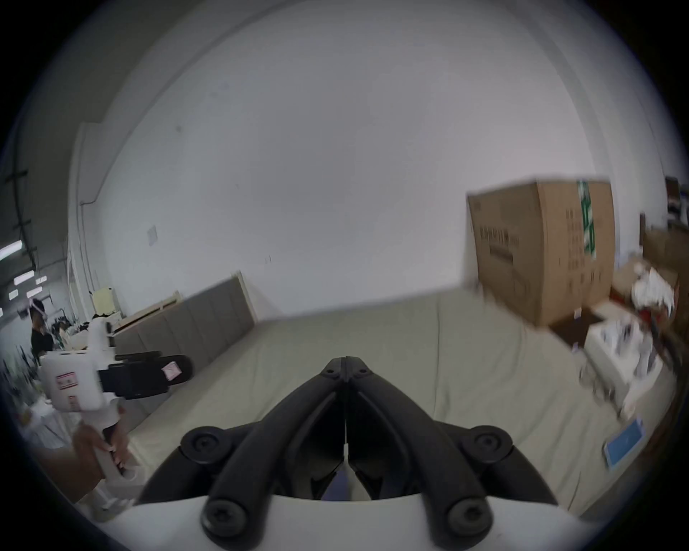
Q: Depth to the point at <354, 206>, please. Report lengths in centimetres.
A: 108.7
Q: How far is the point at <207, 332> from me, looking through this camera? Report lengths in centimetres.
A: 93.1
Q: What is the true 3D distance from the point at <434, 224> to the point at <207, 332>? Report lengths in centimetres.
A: 138.3
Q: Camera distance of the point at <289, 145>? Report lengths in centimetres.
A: 104.5
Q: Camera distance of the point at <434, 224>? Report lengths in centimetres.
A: 103.4
